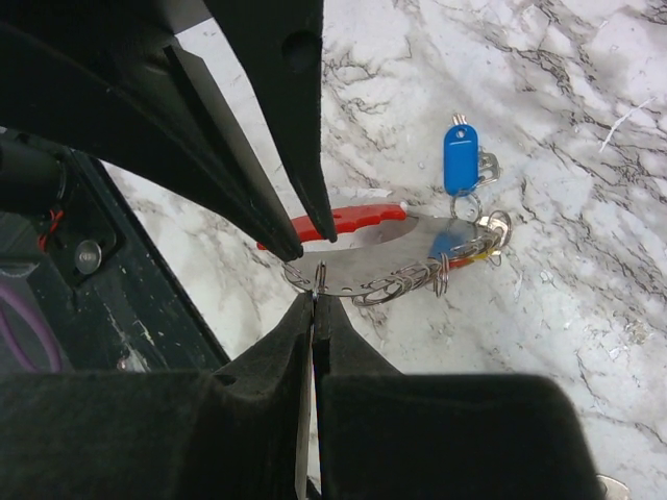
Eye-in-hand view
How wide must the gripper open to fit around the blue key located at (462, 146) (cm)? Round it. 2 cm
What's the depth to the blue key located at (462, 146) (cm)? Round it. 26 cm
